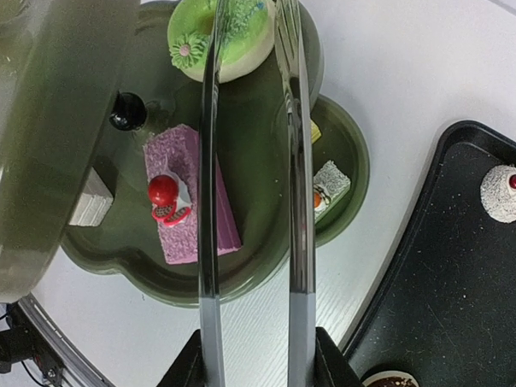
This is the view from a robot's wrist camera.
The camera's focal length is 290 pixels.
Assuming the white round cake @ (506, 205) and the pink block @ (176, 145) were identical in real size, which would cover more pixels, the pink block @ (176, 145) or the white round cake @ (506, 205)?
The pink block.
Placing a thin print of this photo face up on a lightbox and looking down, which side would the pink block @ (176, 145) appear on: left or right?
Left.
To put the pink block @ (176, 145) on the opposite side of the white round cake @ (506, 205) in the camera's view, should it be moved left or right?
Right.
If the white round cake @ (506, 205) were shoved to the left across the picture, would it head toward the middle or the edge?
The middle.
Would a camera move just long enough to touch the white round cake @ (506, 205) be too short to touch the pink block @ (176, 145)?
No.
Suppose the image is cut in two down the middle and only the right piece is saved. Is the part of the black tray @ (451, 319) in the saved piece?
Yes.
